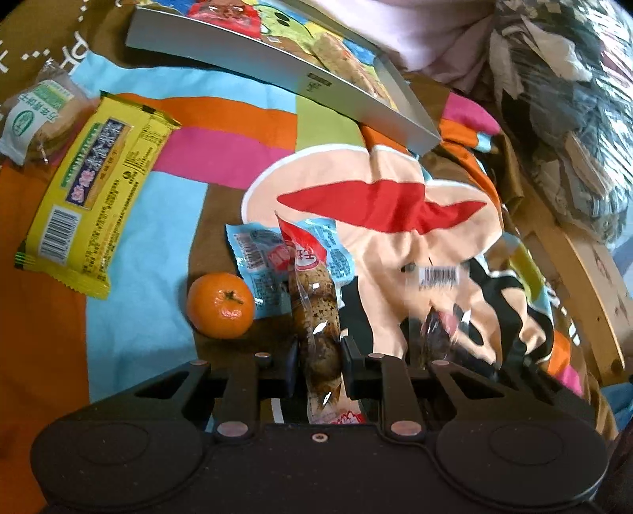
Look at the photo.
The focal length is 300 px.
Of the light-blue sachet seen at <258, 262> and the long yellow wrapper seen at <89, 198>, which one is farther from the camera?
Probably the light-blue sachet.
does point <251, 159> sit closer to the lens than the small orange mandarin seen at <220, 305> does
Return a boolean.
false
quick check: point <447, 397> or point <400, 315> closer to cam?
That would be point <447, 397>.
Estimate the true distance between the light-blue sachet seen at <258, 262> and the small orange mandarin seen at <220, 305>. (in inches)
1.8 inches
